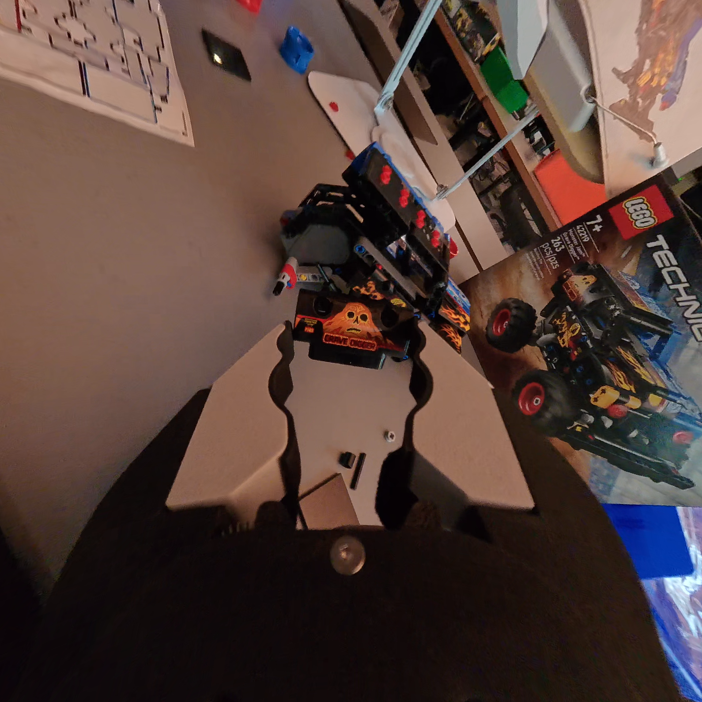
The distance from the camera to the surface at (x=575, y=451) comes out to 29.5 cm.
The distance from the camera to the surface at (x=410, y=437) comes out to 7.5 cm.
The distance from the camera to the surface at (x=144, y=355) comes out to 13.9 cm.
